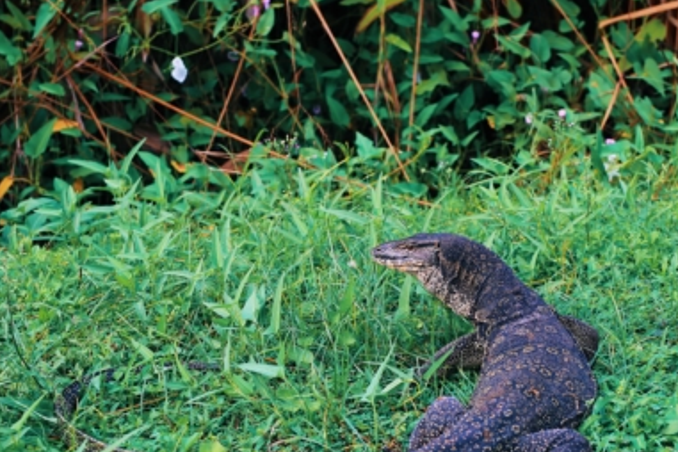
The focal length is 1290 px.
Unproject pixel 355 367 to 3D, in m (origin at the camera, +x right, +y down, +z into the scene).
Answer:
(0.05, 0.47, 4.24)

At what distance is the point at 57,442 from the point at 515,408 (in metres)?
1.34

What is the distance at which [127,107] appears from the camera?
6053 mm

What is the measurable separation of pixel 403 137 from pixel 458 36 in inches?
23.2

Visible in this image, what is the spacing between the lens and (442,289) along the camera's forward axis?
14.6 ft

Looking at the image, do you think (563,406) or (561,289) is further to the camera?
(561,289)

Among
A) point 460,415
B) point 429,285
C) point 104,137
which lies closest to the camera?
point 460,415

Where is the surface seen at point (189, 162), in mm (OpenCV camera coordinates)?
(-683, -287, 6053)

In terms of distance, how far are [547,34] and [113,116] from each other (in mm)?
2103

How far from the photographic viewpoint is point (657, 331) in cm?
434

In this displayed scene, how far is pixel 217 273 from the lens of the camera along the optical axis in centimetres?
453

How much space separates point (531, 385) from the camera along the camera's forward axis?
149 inches

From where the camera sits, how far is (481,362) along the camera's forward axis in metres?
4.36

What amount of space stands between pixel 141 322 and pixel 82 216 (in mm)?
932

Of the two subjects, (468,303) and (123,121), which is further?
(123,121)

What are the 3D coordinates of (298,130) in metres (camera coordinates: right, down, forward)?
(-0.19, -0.45, 6.18)

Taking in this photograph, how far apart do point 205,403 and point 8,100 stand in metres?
2.37

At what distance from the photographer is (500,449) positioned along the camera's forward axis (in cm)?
355

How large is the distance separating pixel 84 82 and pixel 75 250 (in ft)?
3.51

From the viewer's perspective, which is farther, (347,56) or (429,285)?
(347,56)

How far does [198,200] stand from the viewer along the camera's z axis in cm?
538

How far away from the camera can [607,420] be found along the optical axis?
3.89 meters

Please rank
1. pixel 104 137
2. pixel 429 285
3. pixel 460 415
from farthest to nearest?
pixel 104 137, pixel 429 285, pixel 460 415
